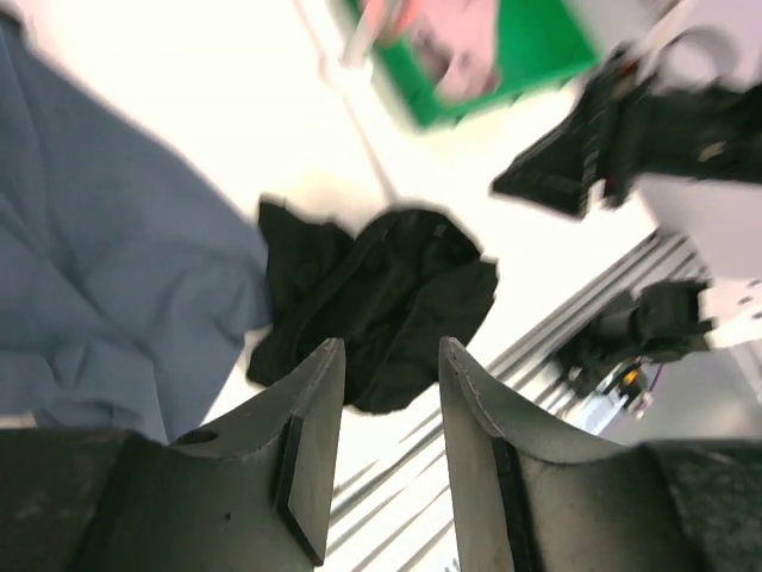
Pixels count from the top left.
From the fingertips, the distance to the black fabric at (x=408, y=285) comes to 29.7 cm.
